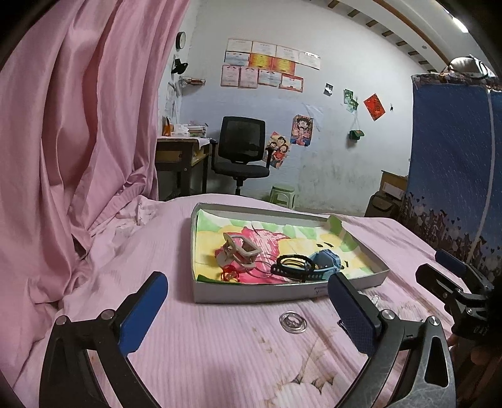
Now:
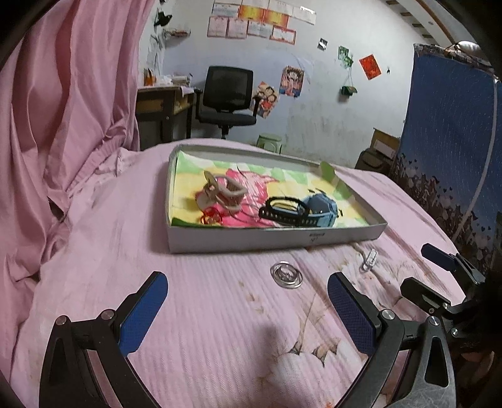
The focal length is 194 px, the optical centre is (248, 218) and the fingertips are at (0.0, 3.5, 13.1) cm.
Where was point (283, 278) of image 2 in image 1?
[290, 325]
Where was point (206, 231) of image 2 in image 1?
[226, 286]
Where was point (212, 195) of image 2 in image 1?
[230, 254]
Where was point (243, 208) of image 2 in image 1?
[257, 265]
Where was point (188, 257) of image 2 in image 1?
[210, 307]
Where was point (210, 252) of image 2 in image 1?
[228, 303]
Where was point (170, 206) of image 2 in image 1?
[193, 262]
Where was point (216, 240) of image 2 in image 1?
[233, 294]
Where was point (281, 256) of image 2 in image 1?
[289, 307]
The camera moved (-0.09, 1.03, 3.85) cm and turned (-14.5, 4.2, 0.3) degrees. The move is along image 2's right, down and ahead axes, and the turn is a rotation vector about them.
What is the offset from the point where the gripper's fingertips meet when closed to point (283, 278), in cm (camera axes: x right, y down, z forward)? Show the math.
Match in image 1: (290, 325)
Lens distortion: too large to triangulate
Depth by eye ≈ 17.7 cm
Right of the camera ≈ 3.4 cm
Down from the camera ≈ 5.7 cm
From the fingertips = (right, down, depth) - fingertips = (3.4, 5.7, 17.7) - (0.0, 3.5, 13.1) = (3.4, 2.2, 4.6) cm
Between the fingers? no
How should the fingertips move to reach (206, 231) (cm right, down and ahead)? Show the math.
Match in image 1: (226, 286)
Lens distortion: small
With the camera's turn undone = (226, 286) rotated by (14.5, -4.2, -0.3) degrees = (213, 235)
Shift in x = 213 - 206 = 7 px, too small to triangulate
Depth by eye ≈ 16.8 cm
Right of the camera = (x - centre x) · depth / focal length = (206 - 248) · 16.8 / 194 = -3.6 cm
Down from the camera = (y - centre y) · depth / focal length = (231 - 218) · 16.8 / 194 = 1.1 cm
From the fingertips = (right, down, depth) - fingertips = (-3.6, 1.1, 16.8) - (0.0, 3.5, 13.1) = (-3.6, -2.4, 3.7) cm
Between the fingers? no
